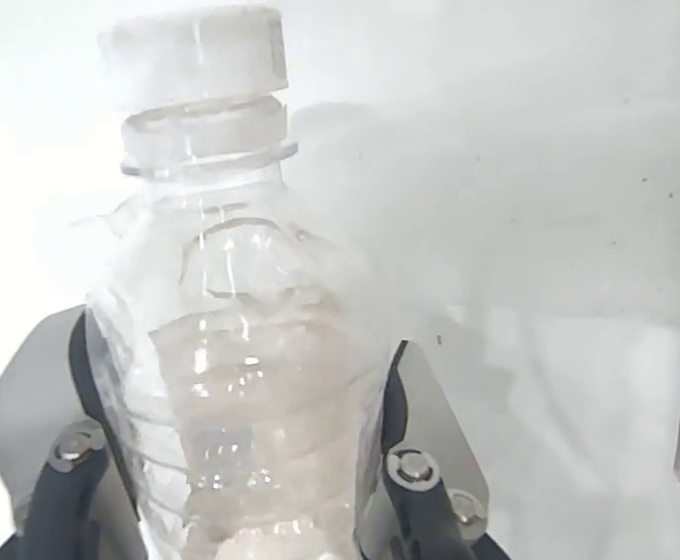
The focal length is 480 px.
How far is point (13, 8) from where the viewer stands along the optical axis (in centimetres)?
16.5

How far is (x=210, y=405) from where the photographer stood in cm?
8.1

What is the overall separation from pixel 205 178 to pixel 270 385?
0.040 m

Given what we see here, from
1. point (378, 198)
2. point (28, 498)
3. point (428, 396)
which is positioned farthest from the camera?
point (378, 198)

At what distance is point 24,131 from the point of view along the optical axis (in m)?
0.174

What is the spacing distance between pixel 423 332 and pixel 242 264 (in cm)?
11.6

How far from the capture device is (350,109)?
0.173m

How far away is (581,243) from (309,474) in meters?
0.137

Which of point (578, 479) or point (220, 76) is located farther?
point (578, 479)

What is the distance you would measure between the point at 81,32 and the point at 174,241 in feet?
0.428

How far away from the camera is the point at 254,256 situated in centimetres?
8.9

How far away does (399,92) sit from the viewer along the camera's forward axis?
0.565 ft

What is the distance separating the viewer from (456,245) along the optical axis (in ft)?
0.599

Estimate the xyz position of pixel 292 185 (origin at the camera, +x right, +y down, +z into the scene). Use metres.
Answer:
(-0.017, -0.034, 0.178)

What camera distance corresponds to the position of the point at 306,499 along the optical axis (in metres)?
0.093

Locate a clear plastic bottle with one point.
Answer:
[219,301]

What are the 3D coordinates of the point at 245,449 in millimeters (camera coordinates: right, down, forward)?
(-17, 32, 85)

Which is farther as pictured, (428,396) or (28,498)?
(428,396)
